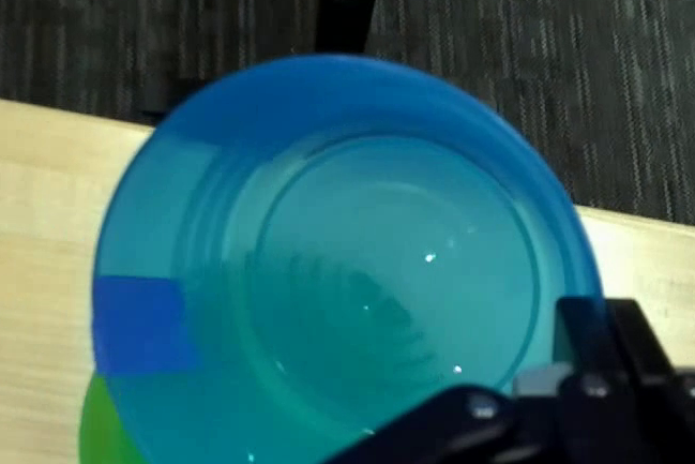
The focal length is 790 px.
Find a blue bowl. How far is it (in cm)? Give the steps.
Pixel: (345, 249)
Opposite edges: (96, 359), (535, 153)
Apparent span = √((535 - 96)² + (359 - 153)²) = 485 px
Physical span ≈ 11.1 cm
Distance from the camera = focal length · physical span / apparent span = 790 · 11.1 / 485 = 18.1 cm
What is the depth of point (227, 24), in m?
1.306
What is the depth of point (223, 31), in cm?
130.1
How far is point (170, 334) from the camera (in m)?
0.186
